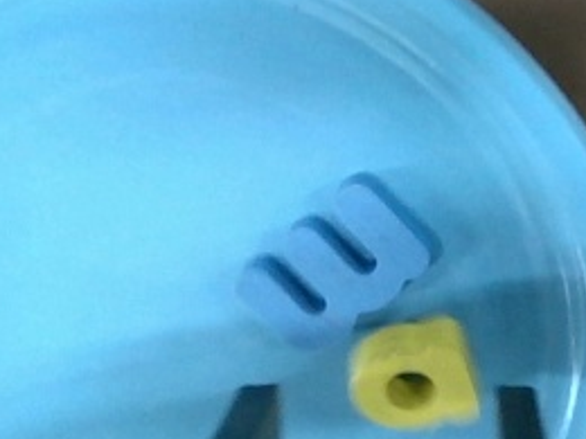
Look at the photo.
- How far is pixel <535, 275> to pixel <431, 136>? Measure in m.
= 0.034
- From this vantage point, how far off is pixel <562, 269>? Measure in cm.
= 16.5
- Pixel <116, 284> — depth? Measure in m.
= 0.195
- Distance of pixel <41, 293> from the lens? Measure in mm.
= 199
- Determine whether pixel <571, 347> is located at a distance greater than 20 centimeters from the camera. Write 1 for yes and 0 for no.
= 0
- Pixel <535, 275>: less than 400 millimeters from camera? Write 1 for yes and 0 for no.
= 1
